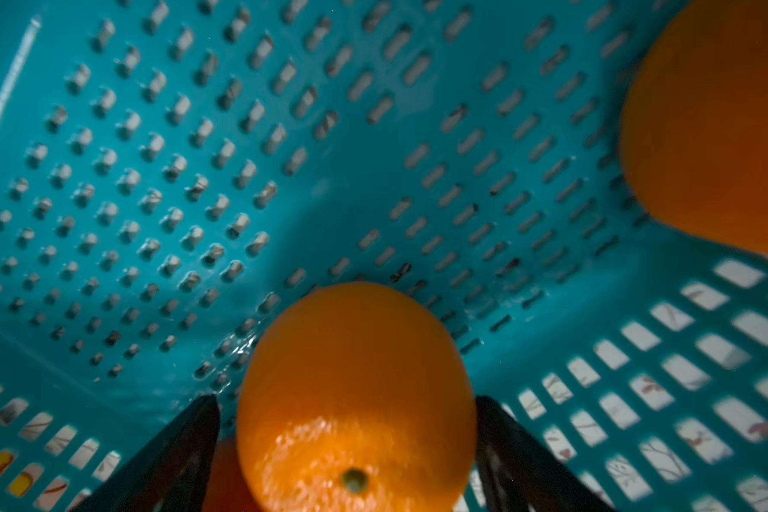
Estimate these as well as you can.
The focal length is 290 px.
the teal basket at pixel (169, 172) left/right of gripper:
Left
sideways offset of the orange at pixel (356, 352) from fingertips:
0.2 cm right
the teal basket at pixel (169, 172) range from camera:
9.8 cm
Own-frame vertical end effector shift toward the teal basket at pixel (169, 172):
Up
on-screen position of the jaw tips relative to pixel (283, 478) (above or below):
Above
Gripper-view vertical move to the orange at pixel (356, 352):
Up
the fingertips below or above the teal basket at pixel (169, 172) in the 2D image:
Below
